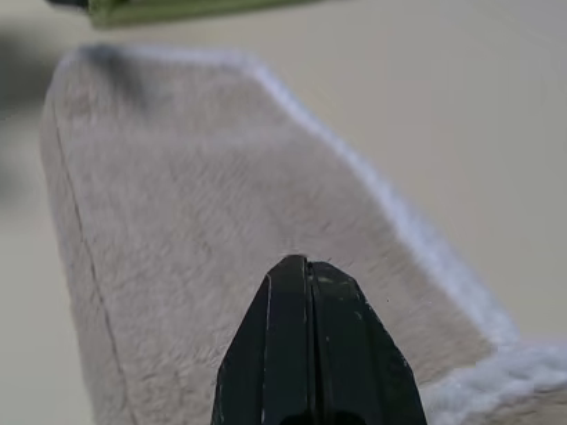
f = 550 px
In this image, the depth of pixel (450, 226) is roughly 0.22 metres.
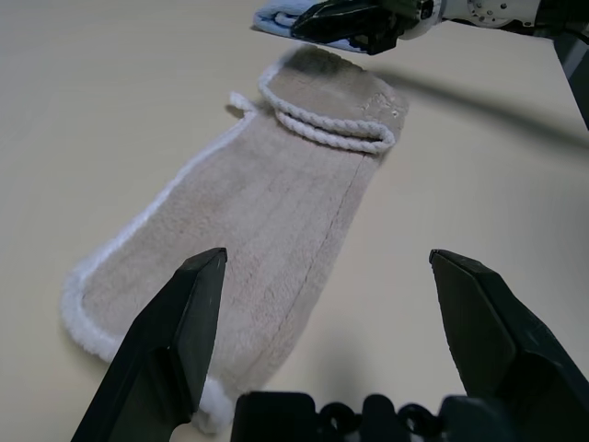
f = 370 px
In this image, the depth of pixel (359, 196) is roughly 0.28 metres.
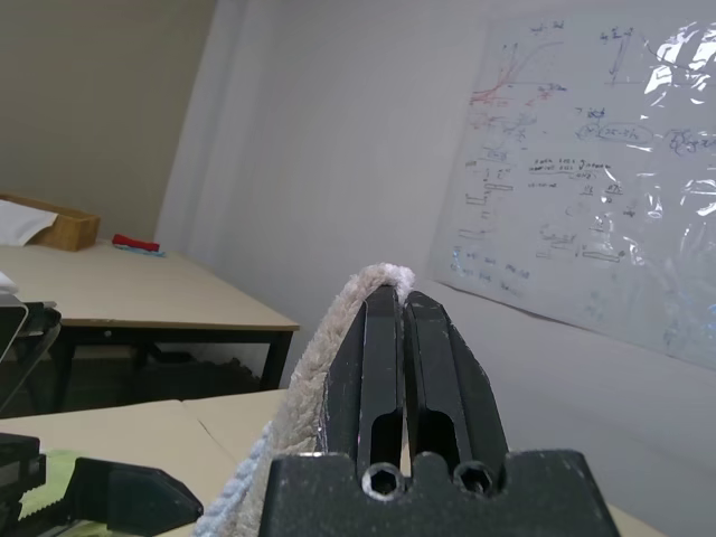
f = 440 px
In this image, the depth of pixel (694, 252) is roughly 1.06 metres.
